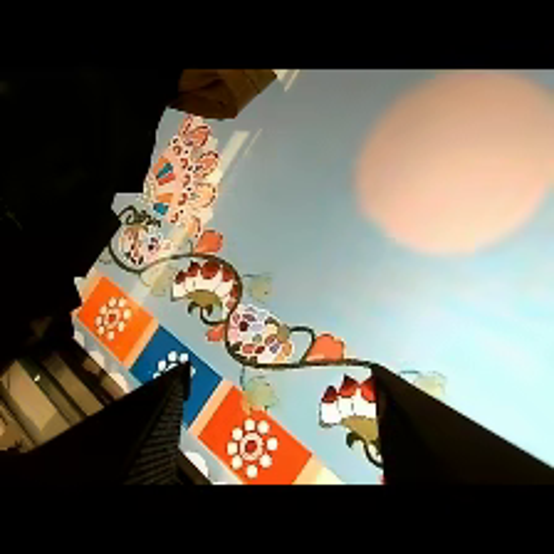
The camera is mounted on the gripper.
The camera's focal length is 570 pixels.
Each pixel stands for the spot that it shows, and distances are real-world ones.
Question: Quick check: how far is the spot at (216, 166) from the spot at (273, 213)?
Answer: 5.4 inches

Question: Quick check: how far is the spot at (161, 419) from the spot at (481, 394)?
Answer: 19.1 inches

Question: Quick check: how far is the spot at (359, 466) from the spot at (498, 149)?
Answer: 14.8 inches

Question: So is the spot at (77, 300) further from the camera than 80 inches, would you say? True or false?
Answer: False

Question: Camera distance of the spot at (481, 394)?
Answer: 21.8 inches

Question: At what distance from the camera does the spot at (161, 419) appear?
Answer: 5.7 inches

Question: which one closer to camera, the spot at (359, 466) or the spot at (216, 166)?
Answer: The spot at (359, 466)

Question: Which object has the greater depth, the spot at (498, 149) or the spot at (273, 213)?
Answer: The spot at (273, 213)

